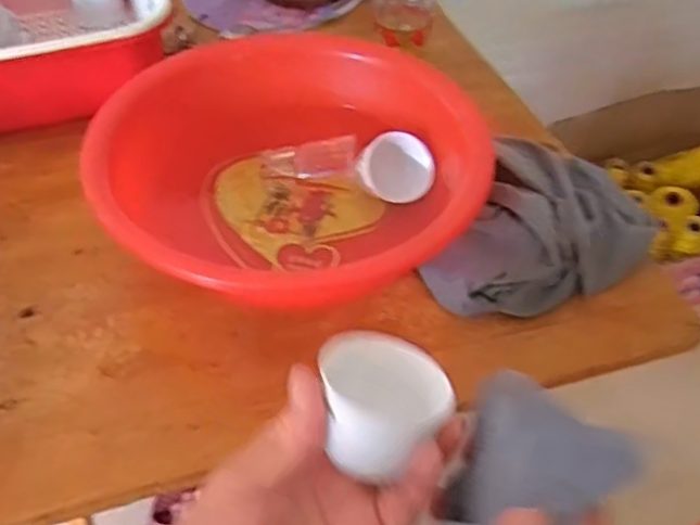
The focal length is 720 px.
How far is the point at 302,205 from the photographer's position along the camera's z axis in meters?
0.533

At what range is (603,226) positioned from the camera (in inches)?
19.78

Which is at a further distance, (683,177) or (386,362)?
(683,177)

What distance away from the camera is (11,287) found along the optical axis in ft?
1.627

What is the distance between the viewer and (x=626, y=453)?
255 mm

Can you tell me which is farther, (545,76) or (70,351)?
(545,76)

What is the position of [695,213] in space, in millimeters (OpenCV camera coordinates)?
(542, -78, 1125)

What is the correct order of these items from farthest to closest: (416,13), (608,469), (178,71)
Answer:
(416,13) > (178,71) > (608,469)

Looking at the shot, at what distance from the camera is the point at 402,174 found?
20.78 inches

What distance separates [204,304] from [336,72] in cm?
21.2

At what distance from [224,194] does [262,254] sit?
63 millimetres

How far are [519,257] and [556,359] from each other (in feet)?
0.233

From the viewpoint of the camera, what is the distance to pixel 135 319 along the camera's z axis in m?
0.480

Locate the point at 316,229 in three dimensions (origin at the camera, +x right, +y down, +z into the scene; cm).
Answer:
(-2.5, -2.4, 52.2)

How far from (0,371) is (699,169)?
3.451 ft

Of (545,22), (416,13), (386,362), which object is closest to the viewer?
(386,362)

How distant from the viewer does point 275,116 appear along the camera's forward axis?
1.860ft

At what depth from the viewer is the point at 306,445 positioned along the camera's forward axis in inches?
10.89

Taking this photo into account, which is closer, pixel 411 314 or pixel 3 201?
pixel 411 314

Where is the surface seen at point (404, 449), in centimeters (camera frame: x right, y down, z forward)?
(2.1, 7.3, 27.8)

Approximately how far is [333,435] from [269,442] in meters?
0.025

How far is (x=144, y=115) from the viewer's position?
0.522 m

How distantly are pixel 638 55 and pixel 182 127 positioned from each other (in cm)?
98.2
